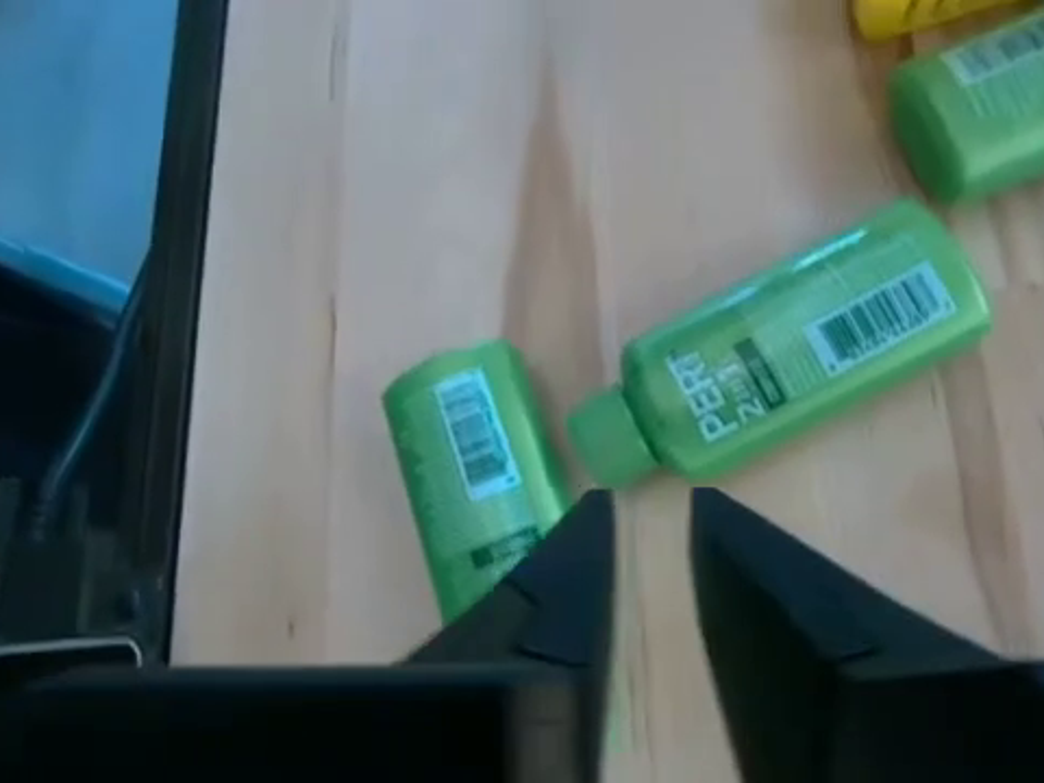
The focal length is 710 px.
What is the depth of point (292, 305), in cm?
22.0
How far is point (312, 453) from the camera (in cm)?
20.5
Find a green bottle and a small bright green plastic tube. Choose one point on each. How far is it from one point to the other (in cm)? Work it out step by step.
Green bottle: pixel (838, 322), depth: about 15.5 cm
Small bright green plastic tube: pixel (477, 460), depth: about 16.6 cm
Offset in the image plane: about 8.7 cm
Depth offset = 16.6 - 15.5 = 1.1 cm
Distance = sqrt(offset in the image plane^2 + depth offset^2) = sqrt(8.7^2 + 1.1^2) = 8.8 cm
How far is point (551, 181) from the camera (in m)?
0.21
